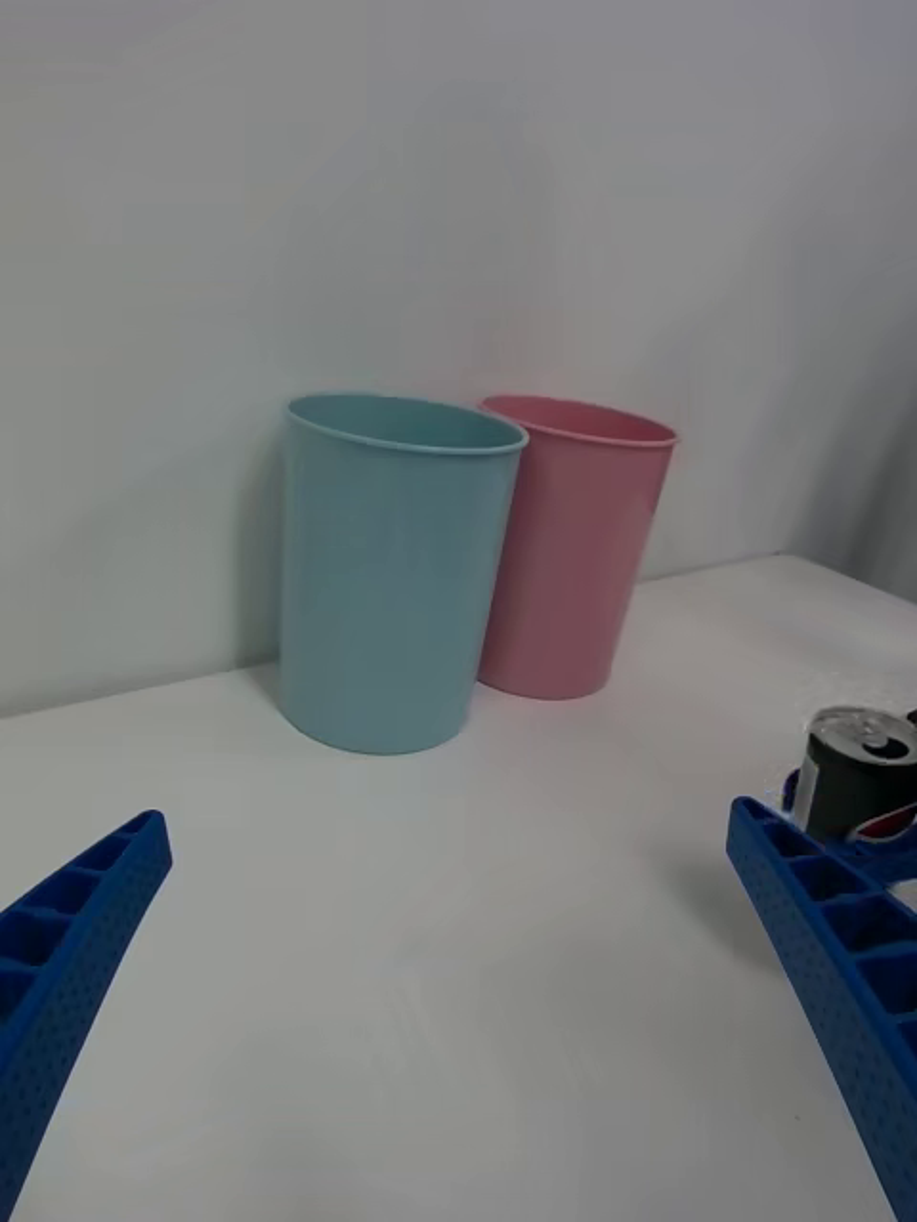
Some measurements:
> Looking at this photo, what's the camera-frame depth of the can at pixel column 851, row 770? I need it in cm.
Around 33.3cm.
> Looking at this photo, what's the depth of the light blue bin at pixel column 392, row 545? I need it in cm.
Around 45.7cm.
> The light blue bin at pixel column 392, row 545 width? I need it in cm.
Close to 13.8cm.
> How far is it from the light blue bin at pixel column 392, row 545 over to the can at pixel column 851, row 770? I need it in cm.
Estimated: 27.2cm.
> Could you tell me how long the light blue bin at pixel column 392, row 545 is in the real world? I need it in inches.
My estimate is 10.5in.
